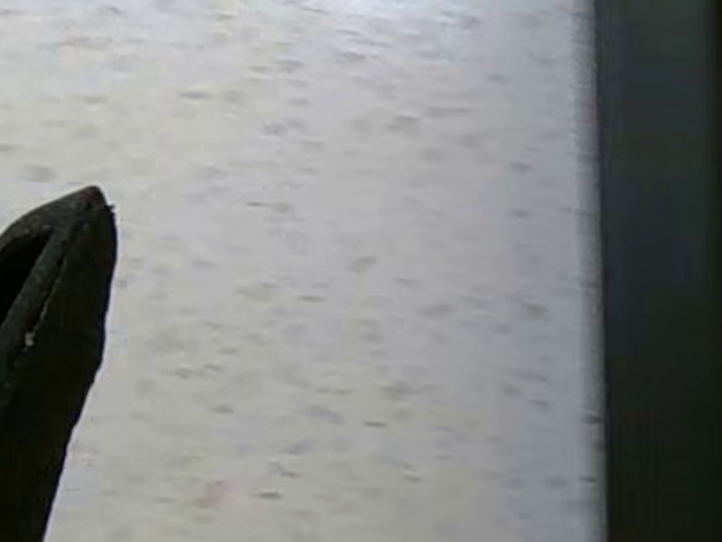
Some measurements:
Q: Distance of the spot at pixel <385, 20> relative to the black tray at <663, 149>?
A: 7.7 cm
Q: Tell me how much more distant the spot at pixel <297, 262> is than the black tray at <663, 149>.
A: Close to 4.1 cm.
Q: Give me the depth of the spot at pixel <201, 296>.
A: Depth: 25.2 cm.
